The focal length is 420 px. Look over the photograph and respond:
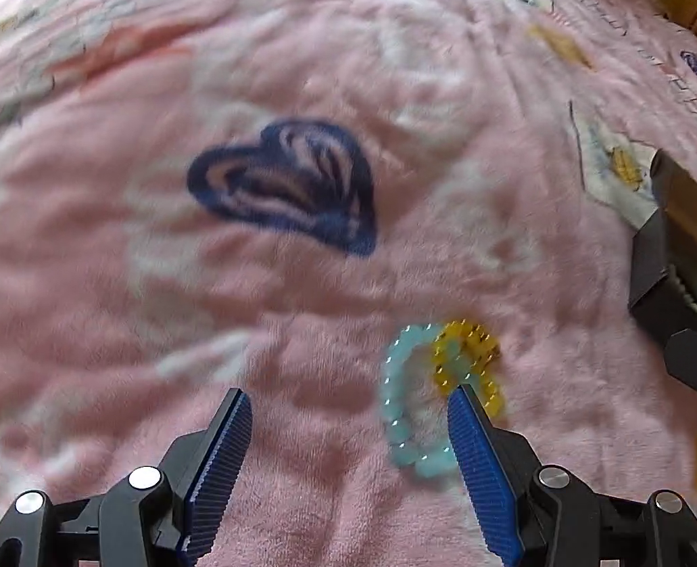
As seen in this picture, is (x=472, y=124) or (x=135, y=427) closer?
(x=135, y=427)

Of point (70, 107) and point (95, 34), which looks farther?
point (95, 34)

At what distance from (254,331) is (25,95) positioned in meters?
0.351

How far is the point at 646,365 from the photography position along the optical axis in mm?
216

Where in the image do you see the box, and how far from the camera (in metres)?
[687, 266], 0.254 metres

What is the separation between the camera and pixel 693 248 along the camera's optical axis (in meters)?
0.248

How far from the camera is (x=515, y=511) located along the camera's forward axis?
0.224ft

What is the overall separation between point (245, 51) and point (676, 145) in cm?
51.6

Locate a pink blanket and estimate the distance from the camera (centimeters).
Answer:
(92, 252), 20.6 centimeters

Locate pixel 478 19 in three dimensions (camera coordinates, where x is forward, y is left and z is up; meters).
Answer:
(0.480, -0.182, 0.373)

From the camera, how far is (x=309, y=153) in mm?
268

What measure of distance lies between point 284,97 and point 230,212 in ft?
0.397

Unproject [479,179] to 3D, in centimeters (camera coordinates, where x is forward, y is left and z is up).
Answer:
(27.5, -9.2, 7.3)

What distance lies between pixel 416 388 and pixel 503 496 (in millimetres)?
127

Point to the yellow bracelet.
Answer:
(468, 354)

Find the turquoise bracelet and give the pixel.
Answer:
[400, 408]

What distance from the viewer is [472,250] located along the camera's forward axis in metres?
0.250

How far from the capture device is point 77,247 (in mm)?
206

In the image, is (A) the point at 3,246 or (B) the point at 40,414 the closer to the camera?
(B) the point at 40,414

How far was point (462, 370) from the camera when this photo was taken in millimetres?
208

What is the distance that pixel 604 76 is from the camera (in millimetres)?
466
